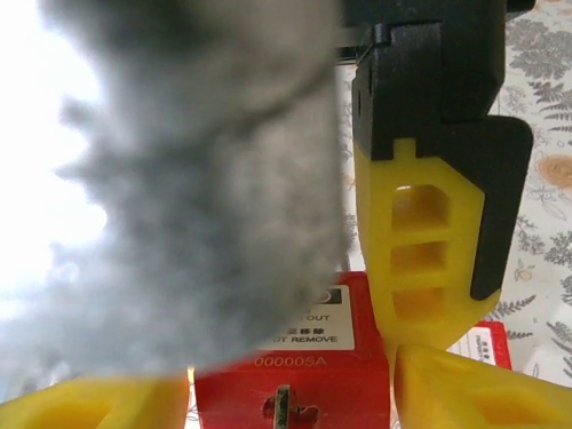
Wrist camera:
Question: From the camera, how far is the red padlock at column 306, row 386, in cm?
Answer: 8.6 cm

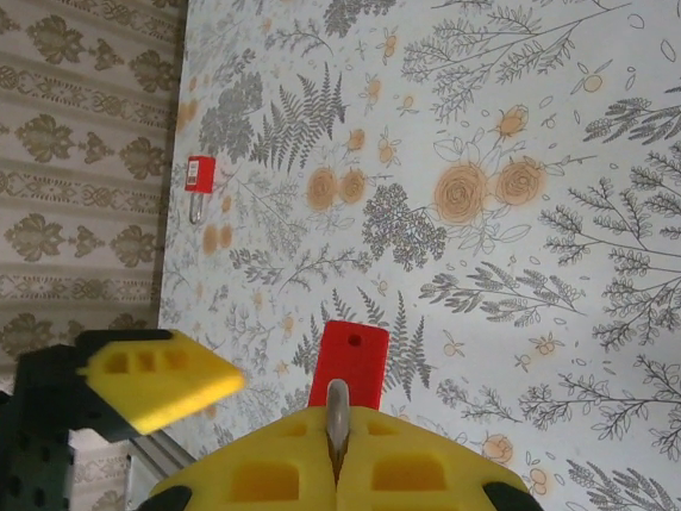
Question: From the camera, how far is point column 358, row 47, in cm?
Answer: 39.8 cm

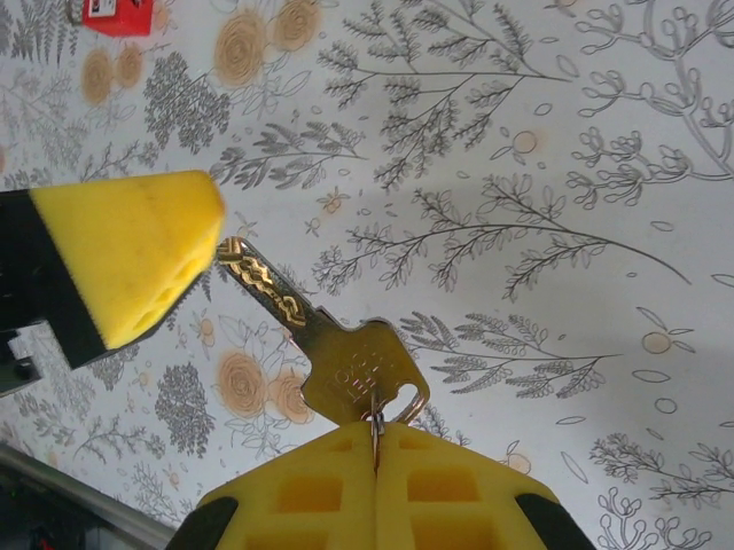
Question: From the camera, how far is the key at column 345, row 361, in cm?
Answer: 10.2 cm

